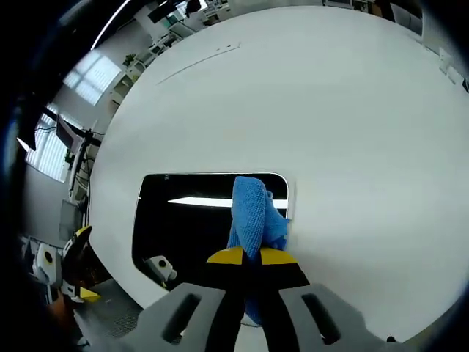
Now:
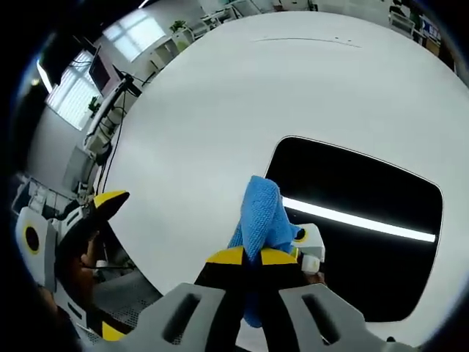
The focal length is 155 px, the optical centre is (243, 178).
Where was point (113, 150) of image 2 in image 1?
[89, 200]
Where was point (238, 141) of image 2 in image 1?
[133, 183]
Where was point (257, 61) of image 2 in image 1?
[153, 107]
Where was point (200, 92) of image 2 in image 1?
[124, 146]
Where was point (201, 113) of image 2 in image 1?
[123, 164]
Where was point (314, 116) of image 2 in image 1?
[164, 151]
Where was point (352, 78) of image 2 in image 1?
[207, 93]
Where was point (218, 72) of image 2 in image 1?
[134, 124]
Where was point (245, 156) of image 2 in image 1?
[135, 192]
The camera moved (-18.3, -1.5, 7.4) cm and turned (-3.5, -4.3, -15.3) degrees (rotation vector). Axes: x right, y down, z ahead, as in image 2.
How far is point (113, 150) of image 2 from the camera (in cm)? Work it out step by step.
Match in image 1: (89, 200)
Lens distortion: too large to triangulate
Depth ≈ 36.9 cm
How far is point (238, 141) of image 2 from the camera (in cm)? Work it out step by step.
Match in image 1: (133, 183)
Lens distortion: too large to triangulate
Depth ≈ 18.8 cm
